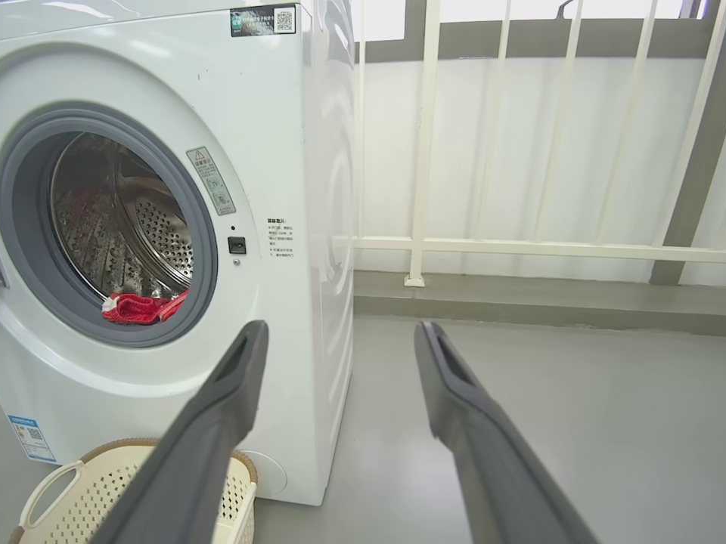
(1) Camera-to-point (339,47) range?
Solution: about 551 millimeters
(2) What's the depth of point (24,109) in this frame?
Solution: about 419 millimeters
(3) In this picture, how far from the camera is point (578,179)?
Solution: about 1340 millimeters
(4) What is the depth value of point (6,344)?
Solution: about 530 millimeters
(5) Between point (191,378) and point (558,317), which is further from where the shot was taken?
Solution: point (558,317)
(6) what depth is point (609,99) at
Solution: about 1260 millimeters
